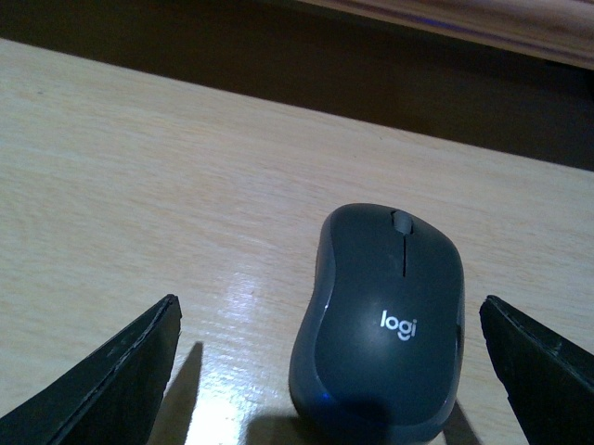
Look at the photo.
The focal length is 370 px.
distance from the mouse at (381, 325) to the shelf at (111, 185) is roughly 12.7 cm
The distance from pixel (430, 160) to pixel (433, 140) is 1.7 cm.
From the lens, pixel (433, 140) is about 21.2 cm away.
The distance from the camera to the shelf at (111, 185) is 16.1 cm.
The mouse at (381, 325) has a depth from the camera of 10.7 cm.
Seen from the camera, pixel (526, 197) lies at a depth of 19.8 cm.
